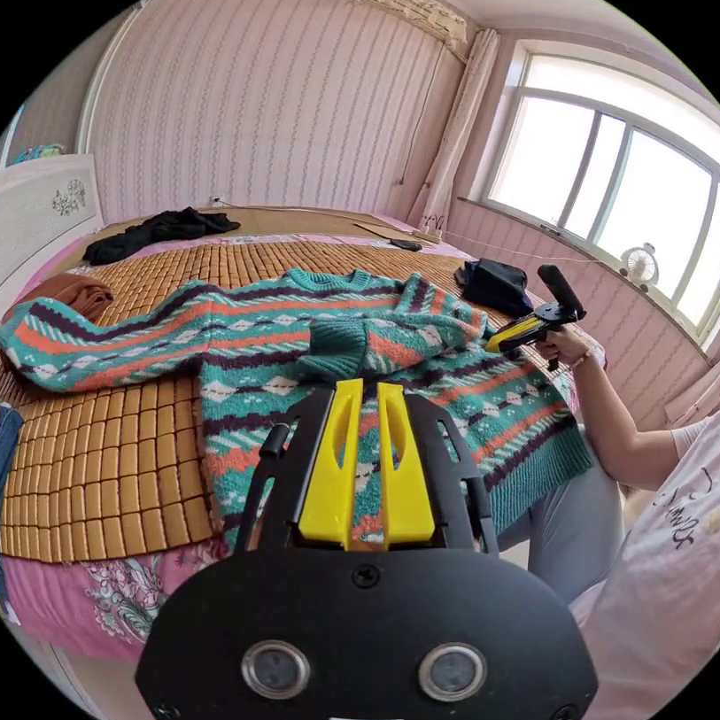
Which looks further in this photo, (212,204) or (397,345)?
(212,204)

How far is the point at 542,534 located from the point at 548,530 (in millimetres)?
18

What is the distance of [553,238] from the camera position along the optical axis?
1515 mm

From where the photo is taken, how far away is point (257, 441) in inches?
9.97

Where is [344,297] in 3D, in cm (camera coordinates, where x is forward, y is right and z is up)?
(58.8, -3.7, 15.1)

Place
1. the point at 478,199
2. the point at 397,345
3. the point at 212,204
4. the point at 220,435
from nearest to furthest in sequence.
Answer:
1. the point at 220,435
2. the point at 397,345
3. the point at 212,204
4. the point at 478,199

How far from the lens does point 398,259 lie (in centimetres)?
105.5

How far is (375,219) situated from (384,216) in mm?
397

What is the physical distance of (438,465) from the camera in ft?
0.249

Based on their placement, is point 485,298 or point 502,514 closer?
point 502,514

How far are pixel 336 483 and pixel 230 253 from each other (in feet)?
3.011

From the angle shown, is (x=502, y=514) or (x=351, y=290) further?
(x=351, y=290)

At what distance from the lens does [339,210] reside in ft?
6.874

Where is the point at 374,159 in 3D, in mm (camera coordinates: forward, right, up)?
(1912, 104, 1878)

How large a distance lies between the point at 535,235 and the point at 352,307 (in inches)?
81.12

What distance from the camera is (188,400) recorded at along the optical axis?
0.289 metres

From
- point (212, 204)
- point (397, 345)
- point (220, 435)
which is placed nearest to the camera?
point (220, 435)

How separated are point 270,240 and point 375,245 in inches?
19.94

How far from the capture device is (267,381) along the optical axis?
32.8 centimetres

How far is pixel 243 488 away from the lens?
0.206 metres

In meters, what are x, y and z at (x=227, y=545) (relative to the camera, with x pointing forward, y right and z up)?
(0.177, -0.131, -0.172)

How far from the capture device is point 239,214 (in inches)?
54.73

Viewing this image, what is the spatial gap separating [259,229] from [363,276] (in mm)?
764
